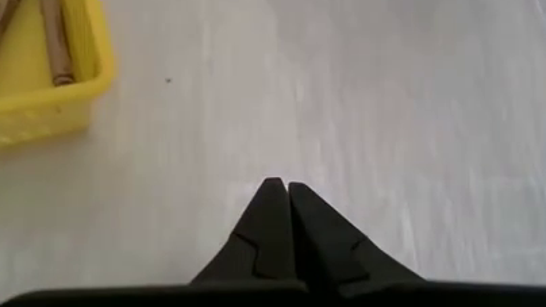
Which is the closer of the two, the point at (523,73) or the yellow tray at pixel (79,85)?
yellow tray at pixel (79,85)
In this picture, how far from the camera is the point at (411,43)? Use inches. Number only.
9.1
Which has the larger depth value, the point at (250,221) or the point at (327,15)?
point at (327,15)
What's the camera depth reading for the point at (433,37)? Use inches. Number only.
9.3
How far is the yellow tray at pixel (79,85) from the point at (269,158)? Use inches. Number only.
3.5
